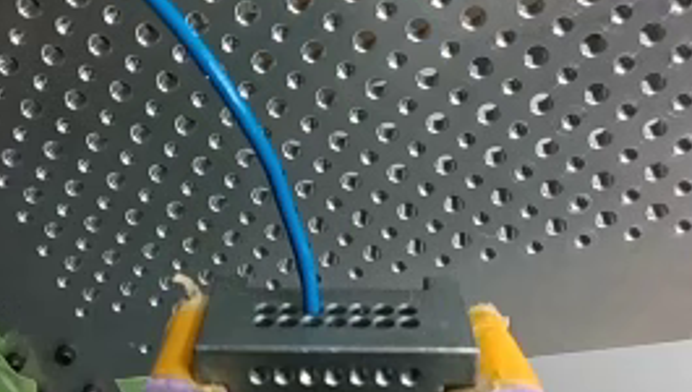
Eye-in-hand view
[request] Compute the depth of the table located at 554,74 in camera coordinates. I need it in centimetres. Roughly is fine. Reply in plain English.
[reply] From where the picture was taken, the table located at 554,74 is about 30 cm away.
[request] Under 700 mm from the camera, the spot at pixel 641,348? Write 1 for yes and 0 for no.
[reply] 1
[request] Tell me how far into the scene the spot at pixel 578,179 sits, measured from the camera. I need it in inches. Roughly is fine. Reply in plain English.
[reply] From the viewpoint of this photo, the spot at pixel 578,179 is 13 in away.
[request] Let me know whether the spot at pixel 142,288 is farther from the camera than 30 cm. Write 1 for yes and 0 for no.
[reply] 1
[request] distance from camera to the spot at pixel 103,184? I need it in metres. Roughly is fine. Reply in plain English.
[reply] From where the picture was taken, the spot at pixel 103,184 is about 0.34 m away.
